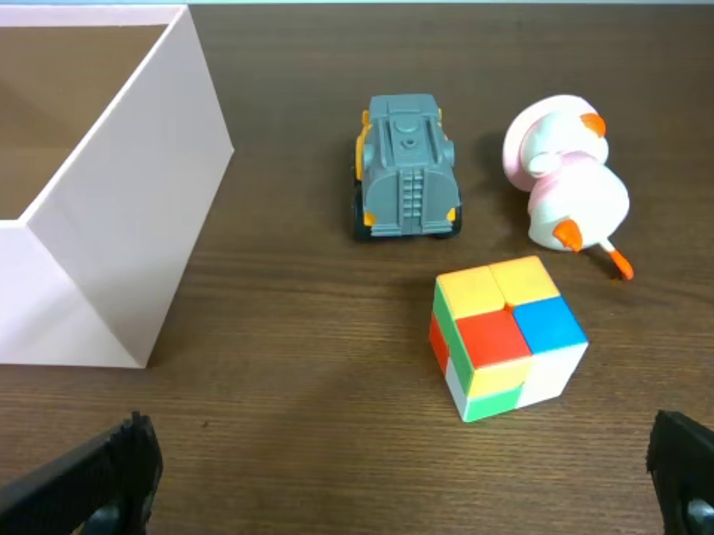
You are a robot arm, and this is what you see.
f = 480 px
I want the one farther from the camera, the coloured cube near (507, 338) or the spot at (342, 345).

Looks like the spot at (342, 345).

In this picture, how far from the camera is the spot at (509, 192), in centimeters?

Estimated at 32.5 cm.

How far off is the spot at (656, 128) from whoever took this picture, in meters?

Roughly 0.365 m.

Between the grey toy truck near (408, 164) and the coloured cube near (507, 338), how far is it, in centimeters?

Best guess: 10.0 cm.

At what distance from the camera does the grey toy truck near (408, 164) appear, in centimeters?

24.0 cm, roughly.

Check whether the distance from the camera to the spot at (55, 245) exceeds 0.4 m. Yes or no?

no

